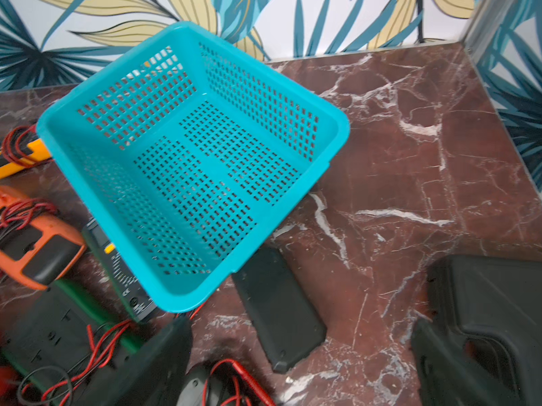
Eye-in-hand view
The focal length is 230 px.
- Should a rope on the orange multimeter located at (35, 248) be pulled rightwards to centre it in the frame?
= yes
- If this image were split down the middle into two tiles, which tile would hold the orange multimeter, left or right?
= left
